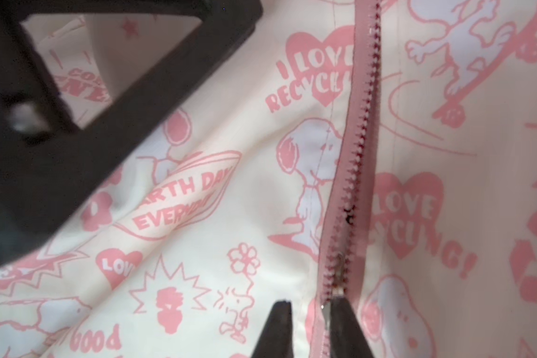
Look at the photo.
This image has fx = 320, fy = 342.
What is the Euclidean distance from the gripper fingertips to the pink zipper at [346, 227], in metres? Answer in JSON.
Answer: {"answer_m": 0.033}
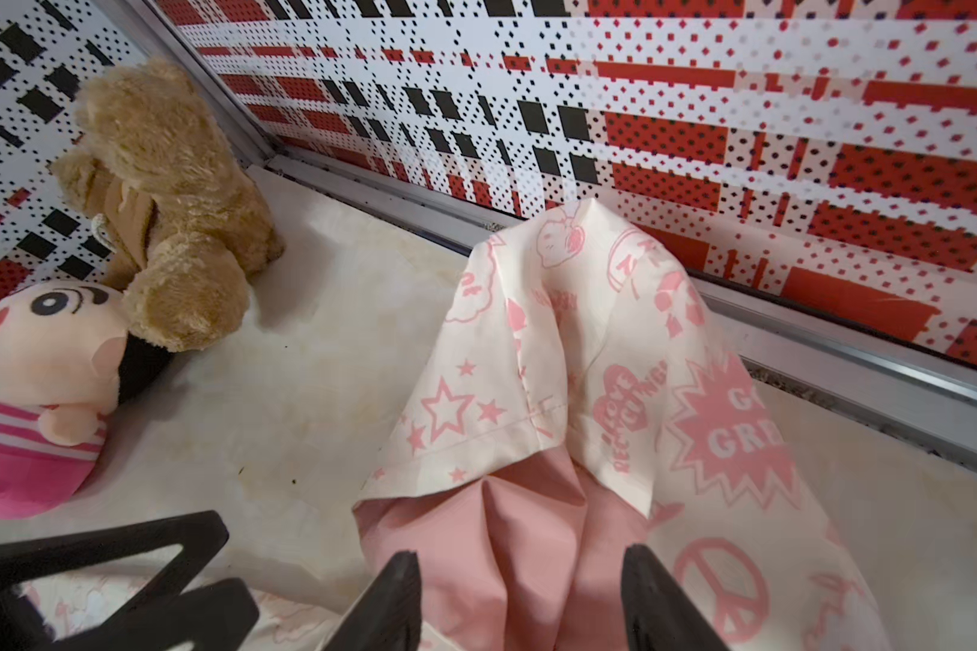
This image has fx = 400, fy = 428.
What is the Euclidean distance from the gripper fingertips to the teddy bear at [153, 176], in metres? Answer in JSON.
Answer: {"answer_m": 0.322}
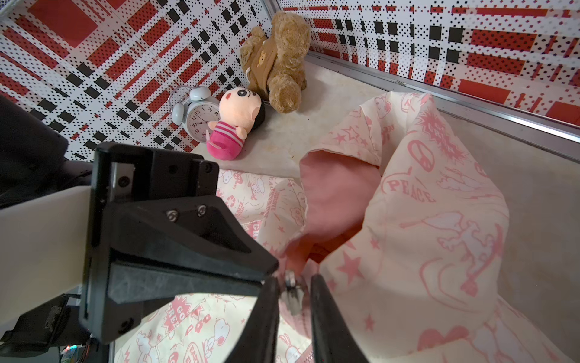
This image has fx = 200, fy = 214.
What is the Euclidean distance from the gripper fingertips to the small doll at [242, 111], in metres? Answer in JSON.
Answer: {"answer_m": 0.429}
